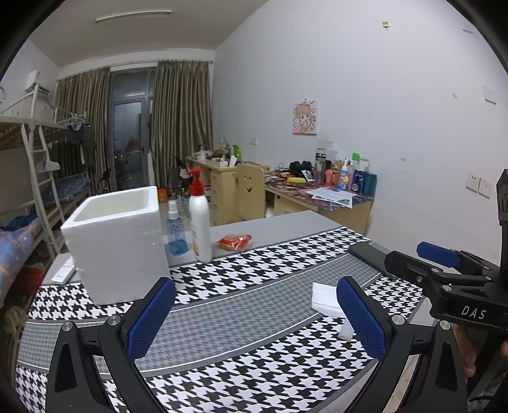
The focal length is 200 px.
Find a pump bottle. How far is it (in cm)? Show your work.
Pixel: (199, 221)
Opposite edges: (189, 216), (209, 214)
Span in pixels = sqrt((209 - 189)^2 + (216 - 214)^2) = 20 px
Actual span: about 4.1 cm
Depth = focal length * actual span / span in pixels = 200 * 4.1 / 20 = 41.0 cm
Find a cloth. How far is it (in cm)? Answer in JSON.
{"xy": [324, 294], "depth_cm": 31.4}
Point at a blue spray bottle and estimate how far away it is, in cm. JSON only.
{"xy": [176, 232], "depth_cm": 41.9}
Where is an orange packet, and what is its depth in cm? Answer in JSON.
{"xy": [235, 241], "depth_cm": 46.6}
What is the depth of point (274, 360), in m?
0.212
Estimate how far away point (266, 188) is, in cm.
115.6
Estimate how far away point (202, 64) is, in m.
2.879
